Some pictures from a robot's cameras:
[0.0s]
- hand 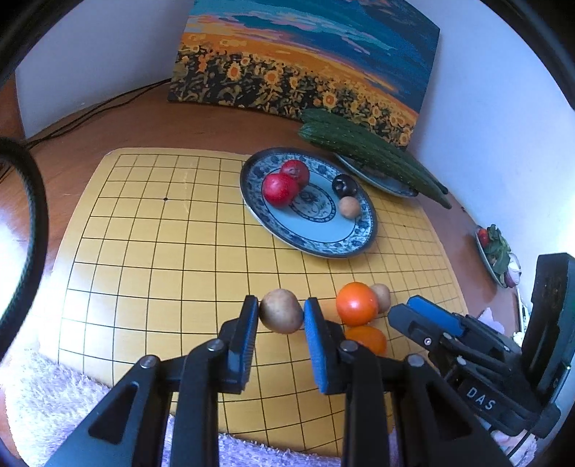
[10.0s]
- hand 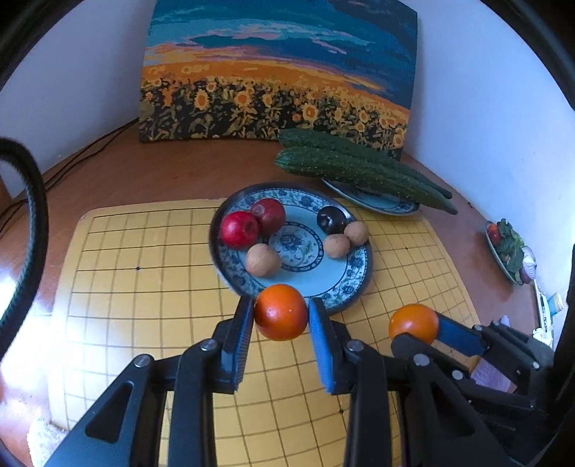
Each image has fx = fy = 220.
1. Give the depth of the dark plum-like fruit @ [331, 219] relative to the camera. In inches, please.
roughly 8.0 inches
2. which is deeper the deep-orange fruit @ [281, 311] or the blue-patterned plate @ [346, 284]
the blue-patterned plate
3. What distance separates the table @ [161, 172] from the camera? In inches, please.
roughly 9.6 inches
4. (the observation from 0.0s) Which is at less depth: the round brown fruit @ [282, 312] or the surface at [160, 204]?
the round brown fruit @ [282, 312]
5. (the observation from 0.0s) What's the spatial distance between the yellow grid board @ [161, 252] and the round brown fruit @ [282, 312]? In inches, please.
roughly 3.9 inches
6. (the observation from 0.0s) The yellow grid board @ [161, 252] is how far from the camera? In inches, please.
roughly 5.6 inches
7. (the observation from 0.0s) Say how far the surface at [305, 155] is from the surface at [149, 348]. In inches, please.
roughly 9.9 inches
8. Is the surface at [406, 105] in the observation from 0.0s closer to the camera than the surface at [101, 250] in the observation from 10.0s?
no
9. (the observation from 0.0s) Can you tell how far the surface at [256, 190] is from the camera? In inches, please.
roughly 7.9 inches
